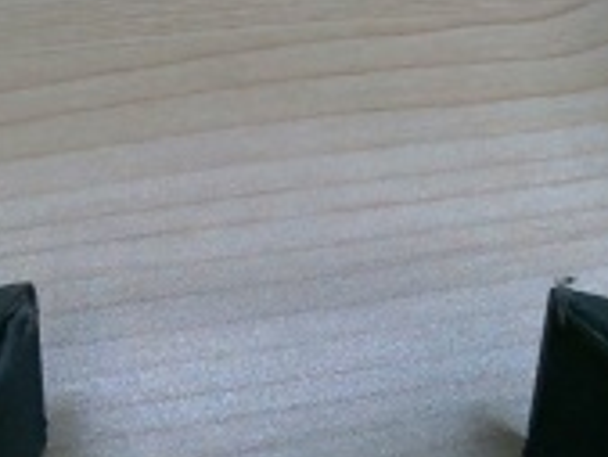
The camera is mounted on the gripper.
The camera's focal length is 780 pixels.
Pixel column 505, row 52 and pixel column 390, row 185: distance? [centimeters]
3.9 centimeters
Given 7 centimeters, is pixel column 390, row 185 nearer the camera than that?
No
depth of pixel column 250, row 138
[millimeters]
133 millimeters
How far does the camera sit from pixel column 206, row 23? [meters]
0.148 meters
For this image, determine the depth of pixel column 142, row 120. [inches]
5.3 inches
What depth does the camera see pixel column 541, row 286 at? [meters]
0.122 meters
